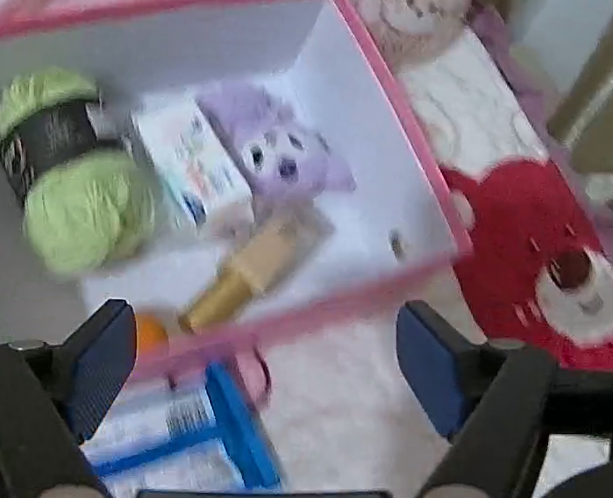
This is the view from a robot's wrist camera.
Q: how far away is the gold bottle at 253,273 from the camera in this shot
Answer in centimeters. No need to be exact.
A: Maybe 40 cm.
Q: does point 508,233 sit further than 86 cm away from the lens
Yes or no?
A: no
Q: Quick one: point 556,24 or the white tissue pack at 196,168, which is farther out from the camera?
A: Point 556,24 lies farther out.
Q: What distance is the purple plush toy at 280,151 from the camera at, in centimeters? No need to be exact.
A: Maybe 43 cm.
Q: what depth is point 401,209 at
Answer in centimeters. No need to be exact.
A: Its depth is about 42 cm.
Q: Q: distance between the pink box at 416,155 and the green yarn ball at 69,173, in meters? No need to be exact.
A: ~0.20 m
